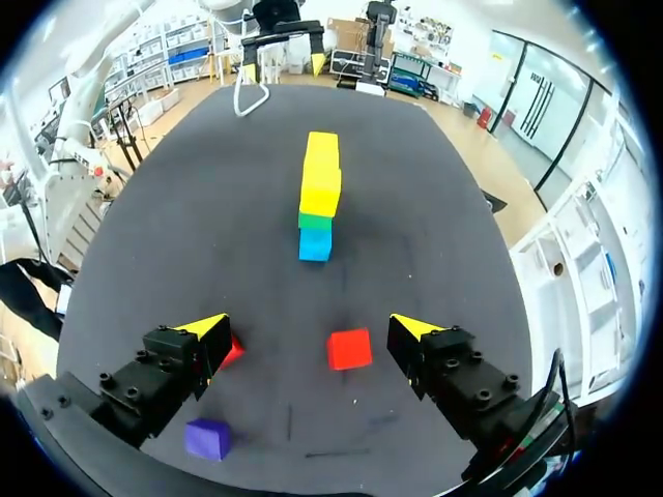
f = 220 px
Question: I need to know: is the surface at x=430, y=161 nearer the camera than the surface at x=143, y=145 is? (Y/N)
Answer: Y

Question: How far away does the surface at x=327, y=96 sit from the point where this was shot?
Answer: I'd say 49.7 cm.

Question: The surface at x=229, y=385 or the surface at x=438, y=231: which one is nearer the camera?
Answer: It looks like the surface at x=229, y=385 is nearer.

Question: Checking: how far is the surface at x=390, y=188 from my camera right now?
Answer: Somewhere near 30.5 cm.

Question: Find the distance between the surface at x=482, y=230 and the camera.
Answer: 28.3 cm.

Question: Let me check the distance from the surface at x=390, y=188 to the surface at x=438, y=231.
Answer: That's roughly 9.5 cm.

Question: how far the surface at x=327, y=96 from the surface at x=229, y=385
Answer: Straight line: 63.0 cm.

